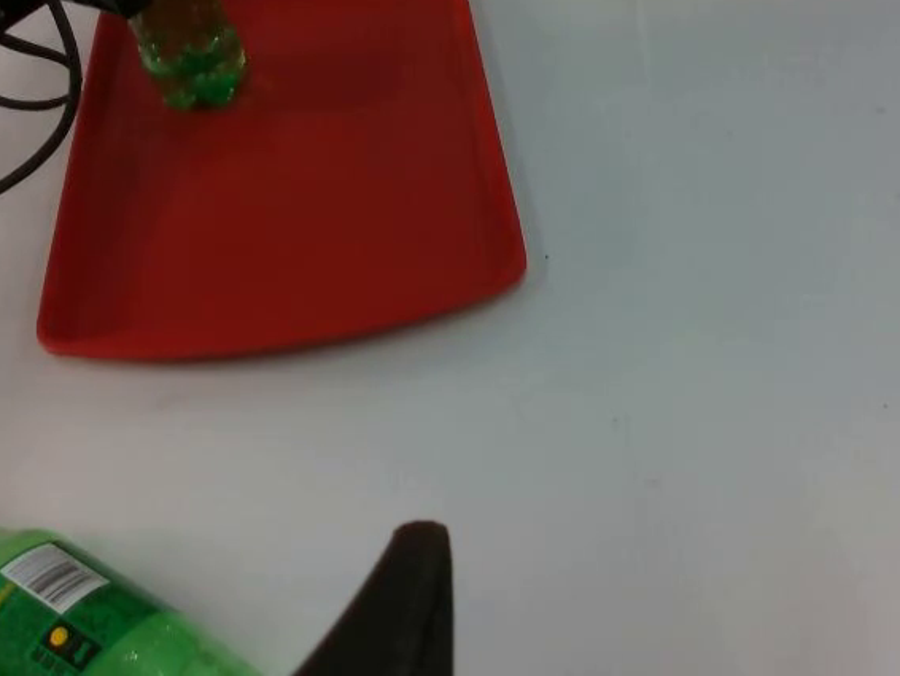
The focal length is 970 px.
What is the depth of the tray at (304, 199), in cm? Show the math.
True span ≈ 25.7 cm
Edge pixels: (63, 183), (489, 101)
Apparent span = √((489 − 63)² + (183 − 101)²) = 434 px
Depth = focal length × true span ÷ apparent span = 970 × 25.7 ÷ 434 = 57.4 cm
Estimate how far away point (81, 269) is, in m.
0.539
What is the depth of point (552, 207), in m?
0.551
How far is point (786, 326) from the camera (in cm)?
48.5
